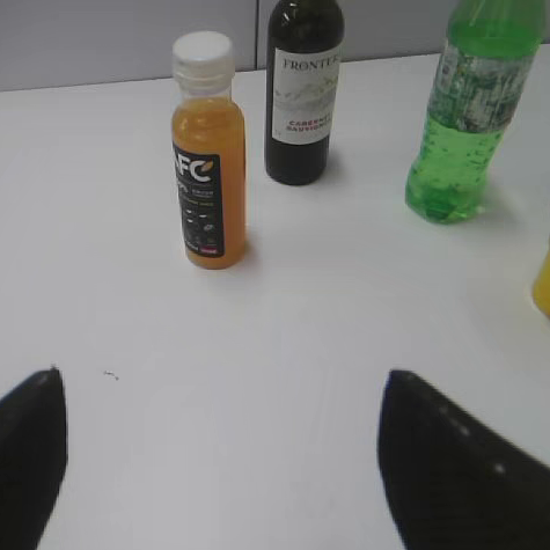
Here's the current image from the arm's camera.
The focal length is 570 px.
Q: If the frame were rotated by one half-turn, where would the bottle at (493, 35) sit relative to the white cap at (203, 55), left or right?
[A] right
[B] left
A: [B]
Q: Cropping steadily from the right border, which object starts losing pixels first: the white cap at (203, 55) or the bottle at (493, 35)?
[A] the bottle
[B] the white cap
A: [A]
